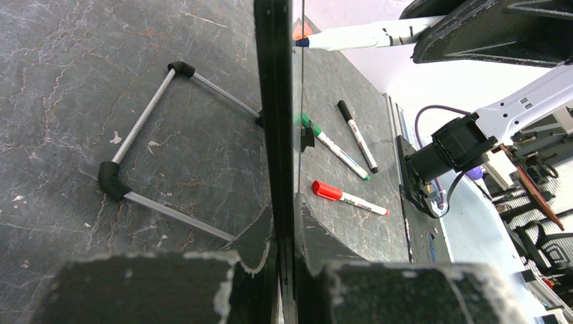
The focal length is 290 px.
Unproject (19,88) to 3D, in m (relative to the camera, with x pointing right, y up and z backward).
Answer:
(-0.163, 0.045, -0.174)

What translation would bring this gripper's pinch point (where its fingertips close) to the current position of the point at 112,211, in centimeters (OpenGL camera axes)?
(-10.4, -1.0, -2.3)

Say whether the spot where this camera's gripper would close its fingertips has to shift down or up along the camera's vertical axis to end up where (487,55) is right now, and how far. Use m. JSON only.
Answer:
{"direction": "up", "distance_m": 0.069}

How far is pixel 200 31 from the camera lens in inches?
13.41

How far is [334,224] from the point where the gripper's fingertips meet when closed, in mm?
180

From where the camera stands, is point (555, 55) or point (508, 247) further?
point (508, 247)

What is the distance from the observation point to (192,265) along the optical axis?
0.04 metres

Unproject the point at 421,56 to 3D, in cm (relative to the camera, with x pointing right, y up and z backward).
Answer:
(5.6, 4.6, -12.6)

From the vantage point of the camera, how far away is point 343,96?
551 mm

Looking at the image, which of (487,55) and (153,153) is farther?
(153,153)

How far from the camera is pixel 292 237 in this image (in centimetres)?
8.6

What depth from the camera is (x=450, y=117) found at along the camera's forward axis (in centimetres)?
82.9

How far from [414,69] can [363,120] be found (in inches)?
12.56

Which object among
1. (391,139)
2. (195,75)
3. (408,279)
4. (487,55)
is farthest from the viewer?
(391,139)

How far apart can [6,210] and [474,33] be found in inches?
9.07

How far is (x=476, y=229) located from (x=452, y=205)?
0.10m

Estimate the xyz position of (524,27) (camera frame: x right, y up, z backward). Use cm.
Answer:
(10.4, 6.1, -13.0)

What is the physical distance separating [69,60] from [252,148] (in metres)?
0.16

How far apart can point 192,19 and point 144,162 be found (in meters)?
0.22

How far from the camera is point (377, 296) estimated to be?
3.3 centimetres

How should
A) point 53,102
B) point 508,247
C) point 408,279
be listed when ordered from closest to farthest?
point 408,279, point 53,102, point 508,247

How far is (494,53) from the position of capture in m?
0.14

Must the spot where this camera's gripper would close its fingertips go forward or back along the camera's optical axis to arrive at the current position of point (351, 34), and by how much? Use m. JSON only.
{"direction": "back", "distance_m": 0.036}

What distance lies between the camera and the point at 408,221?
0.45 meters

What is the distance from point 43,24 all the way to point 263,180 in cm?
20.2

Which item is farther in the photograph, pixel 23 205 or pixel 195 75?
pixel 195 75

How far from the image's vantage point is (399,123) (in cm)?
71.7
